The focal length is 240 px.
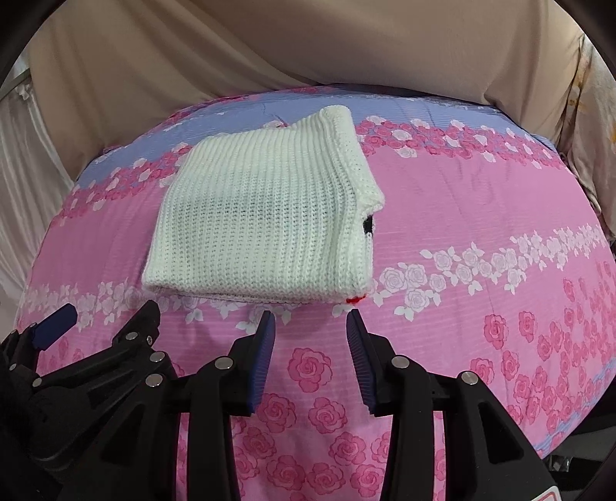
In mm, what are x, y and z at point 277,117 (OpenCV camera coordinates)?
(-62, -275, 405)

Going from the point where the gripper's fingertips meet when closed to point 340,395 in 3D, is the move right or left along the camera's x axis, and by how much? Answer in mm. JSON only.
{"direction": "right", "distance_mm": 26}

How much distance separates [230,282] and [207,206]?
0.078 m

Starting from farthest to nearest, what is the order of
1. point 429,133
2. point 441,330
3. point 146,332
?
point 429,133 > point 441,330 > point 146,332

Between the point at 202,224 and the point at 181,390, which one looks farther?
the point at 202,224

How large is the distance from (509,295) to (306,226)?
244 mm

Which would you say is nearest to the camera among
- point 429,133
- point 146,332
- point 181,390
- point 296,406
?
point 181,390

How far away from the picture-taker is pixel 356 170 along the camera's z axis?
0.646 ft

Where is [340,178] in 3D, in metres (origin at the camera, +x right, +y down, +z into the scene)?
(0.027, -0.069, 0.195)

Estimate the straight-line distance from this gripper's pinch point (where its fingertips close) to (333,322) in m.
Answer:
0.085

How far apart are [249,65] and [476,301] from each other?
64.9cm

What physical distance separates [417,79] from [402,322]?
558 mm

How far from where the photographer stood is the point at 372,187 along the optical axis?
0.188m

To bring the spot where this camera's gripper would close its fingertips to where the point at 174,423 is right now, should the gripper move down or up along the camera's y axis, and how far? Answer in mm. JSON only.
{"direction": "down", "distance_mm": 21}

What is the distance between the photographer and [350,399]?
17.3 centimetres

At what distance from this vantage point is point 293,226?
19.7 centimetres

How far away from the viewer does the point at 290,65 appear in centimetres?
43.9

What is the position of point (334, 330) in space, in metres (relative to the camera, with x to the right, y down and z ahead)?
(0.023, 0.064, 0.205)

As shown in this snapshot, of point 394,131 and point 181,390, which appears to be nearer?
point 181,390

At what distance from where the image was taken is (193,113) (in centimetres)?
51.4

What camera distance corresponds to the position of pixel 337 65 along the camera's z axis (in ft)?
1.391

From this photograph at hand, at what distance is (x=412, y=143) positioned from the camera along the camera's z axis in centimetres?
34.4

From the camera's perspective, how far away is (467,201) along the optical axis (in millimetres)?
272

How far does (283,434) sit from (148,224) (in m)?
0.314

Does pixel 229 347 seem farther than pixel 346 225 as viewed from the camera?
Yes

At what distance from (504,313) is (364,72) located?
566mm

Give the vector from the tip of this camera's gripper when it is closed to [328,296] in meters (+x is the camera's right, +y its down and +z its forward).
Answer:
(0.013, -0.008, 0.049)
